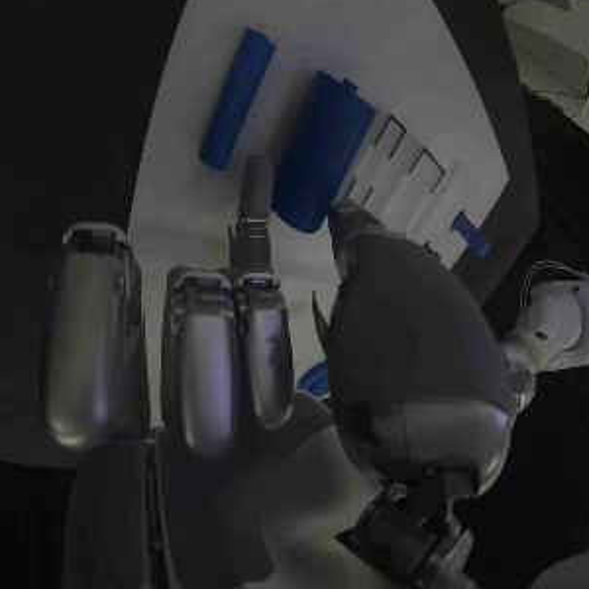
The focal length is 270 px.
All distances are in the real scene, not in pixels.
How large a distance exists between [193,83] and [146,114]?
0.081 feet

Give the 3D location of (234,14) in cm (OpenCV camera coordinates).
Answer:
(-2.5, -9.2, 8.3)

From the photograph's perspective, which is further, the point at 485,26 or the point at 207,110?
the point at 485,26

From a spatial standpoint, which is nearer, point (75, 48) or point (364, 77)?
point (75, 48)

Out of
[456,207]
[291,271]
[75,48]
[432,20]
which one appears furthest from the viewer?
[456,207]

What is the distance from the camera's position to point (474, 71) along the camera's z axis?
150mm

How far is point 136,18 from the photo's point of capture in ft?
0.23

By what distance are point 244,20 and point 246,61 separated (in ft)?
0.06

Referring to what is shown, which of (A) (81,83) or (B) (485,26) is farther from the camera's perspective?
(B) (485,26)

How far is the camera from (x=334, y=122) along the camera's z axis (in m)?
0.10

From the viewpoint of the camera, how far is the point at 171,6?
7.3 cm

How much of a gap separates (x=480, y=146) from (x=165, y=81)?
271 millimetres

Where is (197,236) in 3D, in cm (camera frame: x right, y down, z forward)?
(-5.6, -2.6, 14.6)

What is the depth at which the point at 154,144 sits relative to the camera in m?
0.10

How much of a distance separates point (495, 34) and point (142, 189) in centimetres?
27.6

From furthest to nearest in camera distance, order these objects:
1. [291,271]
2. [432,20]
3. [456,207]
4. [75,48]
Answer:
[456,207] > [291,271] > [432,20] > [75,48]

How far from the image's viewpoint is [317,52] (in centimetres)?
10.6

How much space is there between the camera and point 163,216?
0.13m

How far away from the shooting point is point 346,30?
104mm

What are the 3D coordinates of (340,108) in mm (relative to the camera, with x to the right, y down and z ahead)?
(20, -63, 101)

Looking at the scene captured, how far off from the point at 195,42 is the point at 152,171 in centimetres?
5.3

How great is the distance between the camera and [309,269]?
20.5cm

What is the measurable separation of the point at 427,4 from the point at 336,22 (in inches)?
2.65
